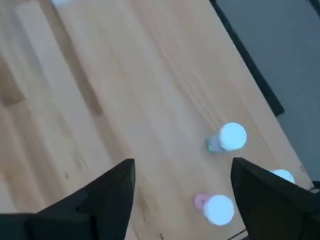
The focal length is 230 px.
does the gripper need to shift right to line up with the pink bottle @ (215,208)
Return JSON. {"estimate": true}
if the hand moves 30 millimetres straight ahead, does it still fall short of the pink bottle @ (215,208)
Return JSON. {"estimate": true}
